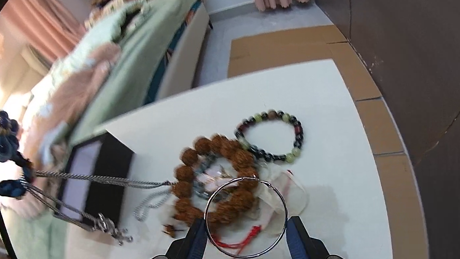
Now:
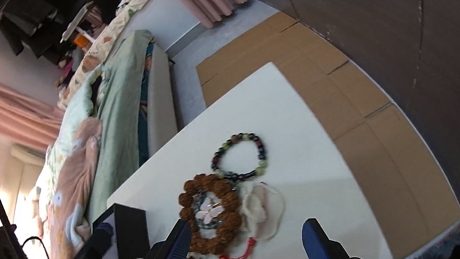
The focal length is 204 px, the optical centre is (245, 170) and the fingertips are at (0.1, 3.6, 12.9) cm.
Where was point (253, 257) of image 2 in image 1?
[249, 249]
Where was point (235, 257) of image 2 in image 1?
[228, 243]
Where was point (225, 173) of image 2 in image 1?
[250, 146]
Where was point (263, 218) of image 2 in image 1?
[281, 210]
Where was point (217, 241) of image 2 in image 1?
[215, 217]
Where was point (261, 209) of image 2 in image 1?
[280, 199]
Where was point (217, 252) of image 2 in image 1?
[210, 230]
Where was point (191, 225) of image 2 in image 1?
[186, 189]
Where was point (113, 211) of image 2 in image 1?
[101, 141]
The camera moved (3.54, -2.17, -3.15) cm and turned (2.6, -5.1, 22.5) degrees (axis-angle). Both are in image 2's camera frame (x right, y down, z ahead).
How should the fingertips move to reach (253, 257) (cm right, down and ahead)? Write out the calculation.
Match in image 1: (249, 249)
Lens distortion: small
Corrected for the turn = (249, 249) rotated by (-2.6, 5.1, -22.5) degrees = (300, 249)
Disparity in x = 300 - 253 = 47 px
Pixels from centre = 300 - 245 = 55 px
Depth = (focal length * move right - pixels from centre * move ahead) / disparity = (204 * 3.54 - 55 * (-3.15)) / 47 = (722.16 - (-173.25)) / 47 = 895.41 / 47 = 19.1 cm
Right of the camera ~ 0.8 cm
Down from the camera ~ 8.6 cm
From the fingertips = (right, down, depth) - fingertips = (0.8, 8.6, 19.1) - (0.1, 3.6, 12.9) = (0.7, 5.0, 6.2) cm
Would the fingertips close on that exact spot? no
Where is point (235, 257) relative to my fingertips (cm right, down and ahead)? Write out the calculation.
Match in image 1: (228, 243)
Lens distortion: small
Corrected for the turn = (228, 243) rotated by (-2.6, 5.1, -22.5) degrees = (277, 251)
Disparity in x = 277 - 235 = 42 px
Pixels from centre = 277 - 245 = 32 px
Depth = (focal length * move right - pixels from centre * move ahead) / disparity = (204 * 3.54 - 32 * (-3.15)) / 42 = (722.16 - (-100.8)) / 42 = 822.96 / 42 = 19.6 cm
Right of the camera ~ -1.0 cm
Down from the camera ~ 8.9 cm
From the fingertips = (right, down, depth) - fingertips = (-1.0, 8.9, 19.6) - (0.1, 3.6, 12.9) = (-1.1, 5.3, 6.7) cm
Would the fingertips close on that exact spot? no
